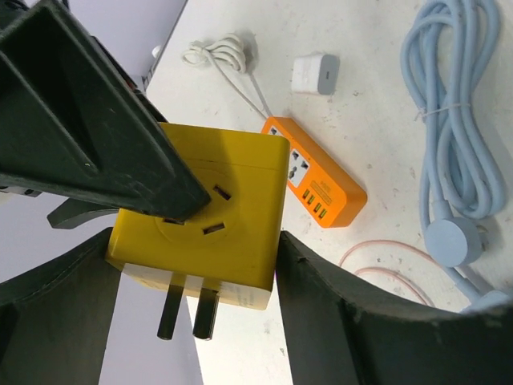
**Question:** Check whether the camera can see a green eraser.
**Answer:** nope

**Question:** Point to a cube, then give the depth in mm.
**Answer:** column 213, row 212, 121 mm

